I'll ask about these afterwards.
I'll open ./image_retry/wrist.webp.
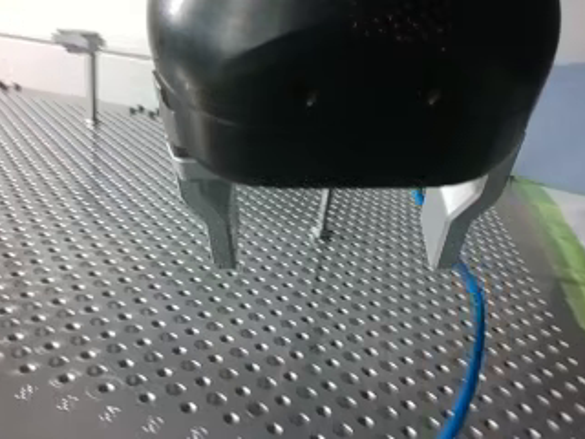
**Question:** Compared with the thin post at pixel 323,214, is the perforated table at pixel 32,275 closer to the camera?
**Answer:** yep

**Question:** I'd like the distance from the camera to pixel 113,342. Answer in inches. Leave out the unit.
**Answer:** 11.4

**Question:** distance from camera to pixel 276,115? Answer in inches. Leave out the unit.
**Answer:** 3.2

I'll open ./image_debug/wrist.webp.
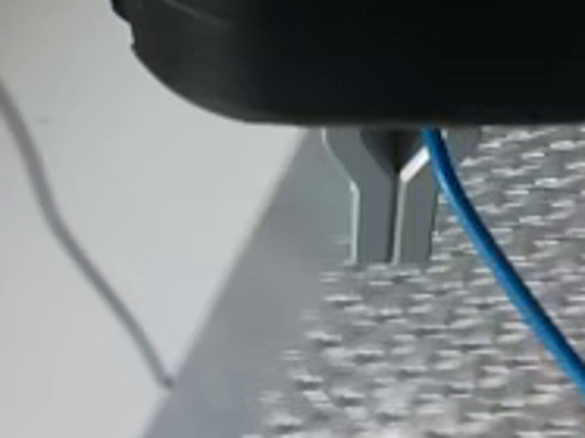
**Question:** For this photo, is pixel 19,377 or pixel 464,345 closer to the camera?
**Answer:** pixel 464,345

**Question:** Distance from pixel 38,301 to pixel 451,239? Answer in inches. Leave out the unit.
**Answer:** 8.1

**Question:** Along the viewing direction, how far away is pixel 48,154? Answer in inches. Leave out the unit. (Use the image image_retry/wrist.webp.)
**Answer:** 23.1

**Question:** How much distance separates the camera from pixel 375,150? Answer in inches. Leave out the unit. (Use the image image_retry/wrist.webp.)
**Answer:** 3.4

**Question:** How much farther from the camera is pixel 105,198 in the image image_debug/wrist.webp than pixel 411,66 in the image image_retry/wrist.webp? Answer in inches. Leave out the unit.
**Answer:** 16.3

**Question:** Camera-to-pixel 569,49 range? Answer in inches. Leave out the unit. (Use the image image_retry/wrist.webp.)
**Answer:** 52.1

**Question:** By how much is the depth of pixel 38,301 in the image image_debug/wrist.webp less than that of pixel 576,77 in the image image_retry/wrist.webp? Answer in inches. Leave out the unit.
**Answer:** 26.8

